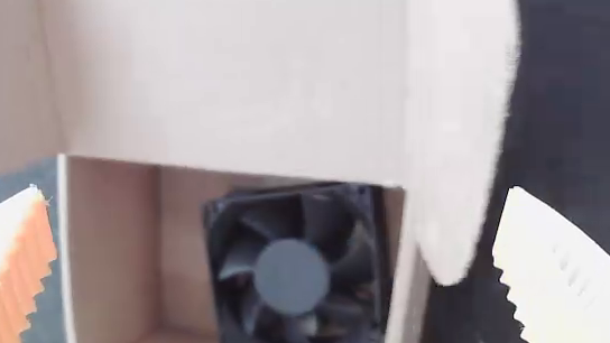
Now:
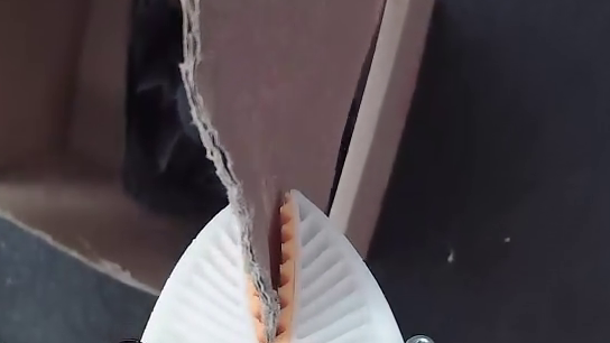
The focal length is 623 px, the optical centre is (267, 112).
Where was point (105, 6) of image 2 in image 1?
[173, 205]
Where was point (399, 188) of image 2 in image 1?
[440, 310]
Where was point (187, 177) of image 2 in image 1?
[274, 333]
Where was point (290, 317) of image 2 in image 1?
out of view
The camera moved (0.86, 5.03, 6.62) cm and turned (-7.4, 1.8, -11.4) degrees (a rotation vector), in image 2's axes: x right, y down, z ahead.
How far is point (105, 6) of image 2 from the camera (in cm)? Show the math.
In image 1: (173, 205)
Lens distortion: too large to triangulate
Depth ~ 30.6 cm
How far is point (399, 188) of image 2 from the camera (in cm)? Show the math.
In image 1: (440, 310)
Lens distortion: too large to triangulate
Depth ~ 26.0 cm
